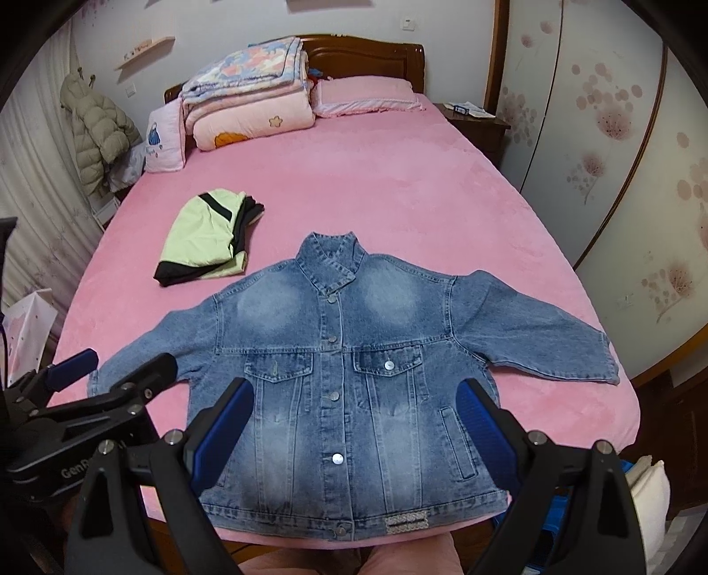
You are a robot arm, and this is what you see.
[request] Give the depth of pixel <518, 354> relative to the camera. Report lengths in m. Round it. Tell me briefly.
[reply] Roughly 0.43 m from the viewpoint.
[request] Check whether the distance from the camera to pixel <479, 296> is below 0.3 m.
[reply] Nope.
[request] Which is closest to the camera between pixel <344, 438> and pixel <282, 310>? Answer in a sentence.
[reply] I'd say pixel <344, 438>.
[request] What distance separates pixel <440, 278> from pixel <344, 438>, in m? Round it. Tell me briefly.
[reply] Estimated: 0.36 m.
